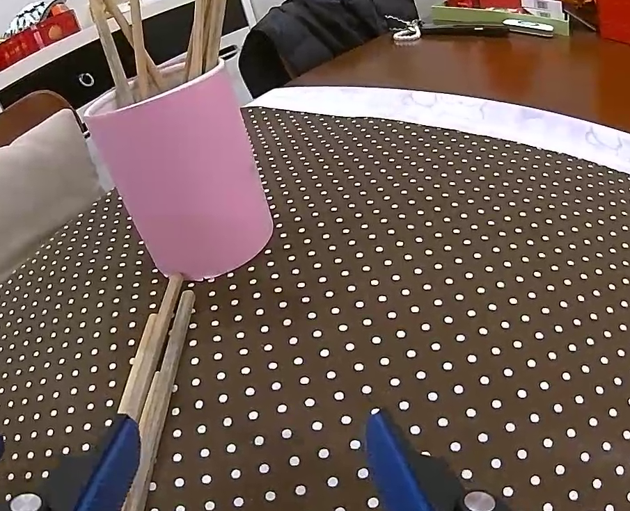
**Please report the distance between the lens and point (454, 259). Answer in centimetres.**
It's 23 centimeters away.

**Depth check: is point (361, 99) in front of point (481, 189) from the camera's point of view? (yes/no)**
no

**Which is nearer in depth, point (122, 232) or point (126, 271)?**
Point (126, 271), by the look of it.

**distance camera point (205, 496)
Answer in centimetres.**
Its depth is about 14 centimeters.

